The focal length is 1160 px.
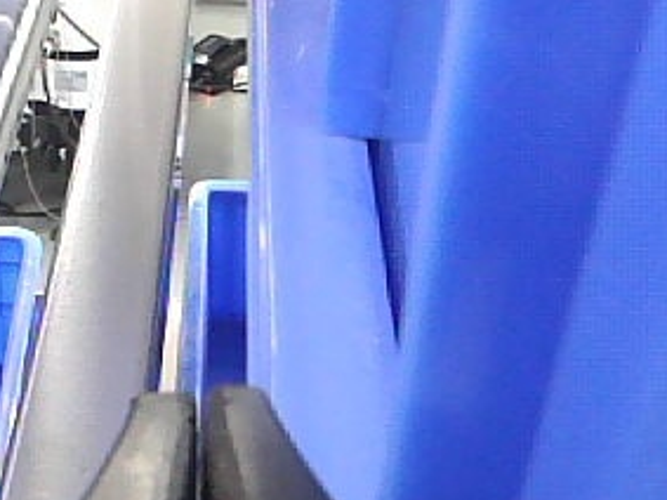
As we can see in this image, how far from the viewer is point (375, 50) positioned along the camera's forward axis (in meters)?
0.196

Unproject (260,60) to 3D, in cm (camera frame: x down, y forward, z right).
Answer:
(-4.1, 25.0, -1.5)

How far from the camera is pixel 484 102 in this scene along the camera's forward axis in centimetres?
10.2

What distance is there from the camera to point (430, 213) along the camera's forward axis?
0.109 m

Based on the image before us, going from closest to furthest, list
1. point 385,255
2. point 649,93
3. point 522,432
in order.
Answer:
point 649,93
point 522,432
point 385,255

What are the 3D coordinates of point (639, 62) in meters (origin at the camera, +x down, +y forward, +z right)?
(-0.015, 0.098, 0.025)

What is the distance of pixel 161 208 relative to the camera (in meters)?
0.452

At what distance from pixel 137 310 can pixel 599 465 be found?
0.298 meters

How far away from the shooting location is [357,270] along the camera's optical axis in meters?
0.175

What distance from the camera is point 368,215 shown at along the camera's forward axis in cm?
18.7

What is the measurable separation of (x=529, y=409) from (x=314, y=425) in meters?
0.042

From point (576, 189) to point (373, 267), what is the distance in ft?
0.236

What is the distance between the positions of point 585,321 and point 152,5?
490 millimetres

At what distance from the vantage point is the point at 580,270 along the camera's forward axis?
110 millimetres

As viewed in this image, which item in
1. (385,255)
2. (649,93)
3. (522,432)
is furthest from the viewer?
(385,255)

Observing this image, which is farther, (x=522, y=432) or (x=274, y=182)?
(x=274, y=182)

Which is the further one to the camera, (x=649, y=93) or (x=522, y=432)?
(x=522, y=432)

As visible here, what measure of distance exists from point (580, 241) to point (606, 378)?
0.49 inches

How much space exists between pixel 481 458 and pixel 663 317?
0.031 meters

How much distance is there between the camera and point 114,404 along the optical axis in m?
0.355

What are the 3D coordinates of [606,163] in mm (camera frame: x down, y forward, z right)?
(-8, 104, 23)

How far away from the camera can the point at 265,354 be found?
0.205 metres
